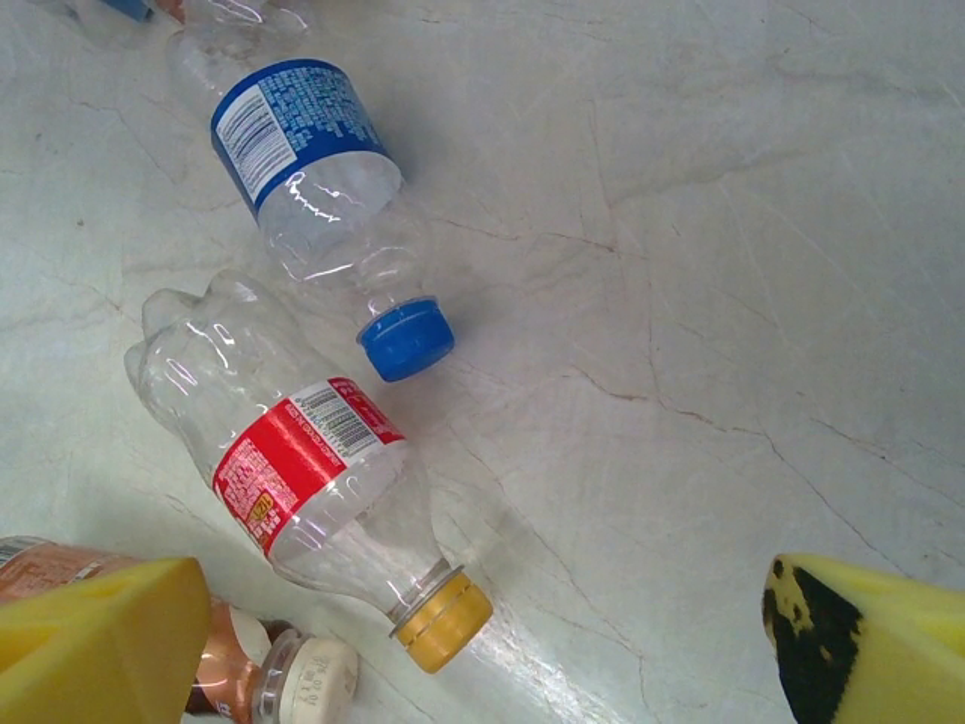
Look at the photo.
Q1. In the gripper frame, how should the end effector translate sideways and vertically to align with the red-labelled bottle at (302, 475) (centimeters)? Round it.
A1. To line the gripper up with the red-labelled bottle at (302, 475) in its own frame, it should move 5 cm to the left and 4 cm down.

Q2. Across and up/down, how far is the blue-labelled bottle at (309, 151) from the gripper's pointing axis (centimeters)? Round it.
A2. Move the gripper 6 cm to the left and 5 cm up.

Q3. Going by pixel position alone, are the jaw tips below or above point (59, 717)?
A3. In the picture, the jaw tips are above point (59, 717).

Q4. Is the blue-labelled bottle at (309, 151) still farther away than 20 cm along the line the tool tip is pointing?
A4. no

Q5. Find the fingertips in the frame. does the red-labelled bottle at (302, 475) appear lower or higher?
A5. In the frame, the red-labelled bottle at (302, 475) appears higher than the fingertips.

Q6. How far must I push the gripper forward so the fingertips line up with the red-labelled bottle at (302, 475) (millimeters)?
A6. 79 mm in the pointing direction.

